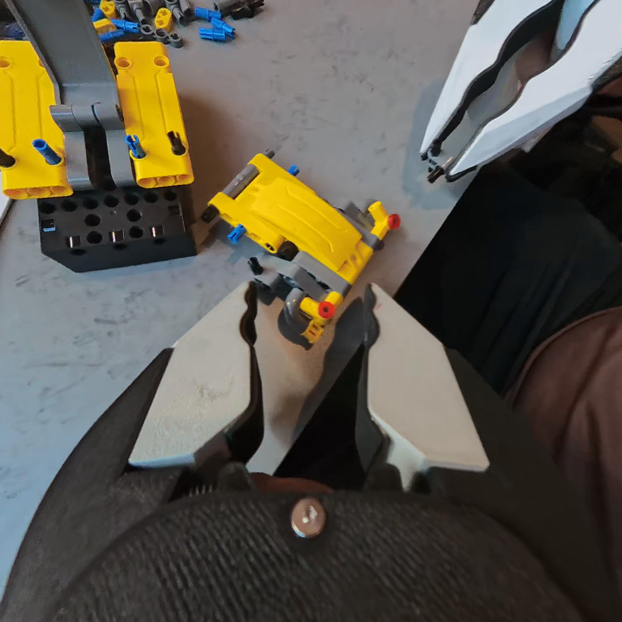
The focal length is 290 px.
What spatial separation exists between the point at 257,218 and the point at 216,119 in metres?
0.085

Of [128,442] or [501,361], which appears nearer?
[128,442]

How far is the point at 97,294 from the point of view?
0.142 metres

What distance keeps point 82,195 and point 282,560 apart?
154 millimetres

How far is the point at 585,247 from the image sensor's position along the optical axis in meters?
0.306

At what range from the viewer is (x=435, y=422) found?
0.070 m

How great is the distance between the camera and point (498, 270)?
31.8 cm

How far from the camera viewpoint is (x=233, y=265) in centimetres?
15.7

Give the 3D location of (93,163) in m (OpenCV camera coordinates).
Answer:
(-0.096, -0.065, 0.129)

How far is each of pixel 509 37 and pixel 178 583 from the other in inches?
9.24

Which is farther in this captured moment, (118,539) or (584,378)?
(584,378)

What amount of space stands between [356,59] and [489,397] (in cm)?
23.5

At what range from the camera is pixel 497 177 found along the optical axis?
338 millimetres

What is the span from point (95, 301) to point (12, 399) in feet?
0.171

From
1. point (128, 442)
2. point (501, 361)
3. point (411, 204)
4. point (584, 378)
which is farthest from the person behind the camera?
point (501, 361)

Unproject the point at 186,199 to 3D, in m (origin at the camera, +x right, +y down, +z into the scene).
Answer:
(-0.065, -0.058, 0.153)

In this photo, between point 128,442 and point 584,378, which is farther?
point 584,378

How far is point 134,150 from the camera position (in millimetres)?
123

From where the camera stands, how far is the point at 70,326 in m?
0.137

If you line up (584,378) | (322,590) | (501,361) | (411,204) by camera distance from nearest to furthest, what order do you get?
(322,590) → (411,204) → (584,378) → (501,361)

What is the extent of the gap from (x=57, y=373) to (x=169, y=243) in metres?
0.077

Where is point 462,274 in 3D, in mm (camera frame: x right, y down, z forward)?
(176, -43, 340)

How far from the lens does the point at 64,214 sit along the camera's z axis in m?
0.124
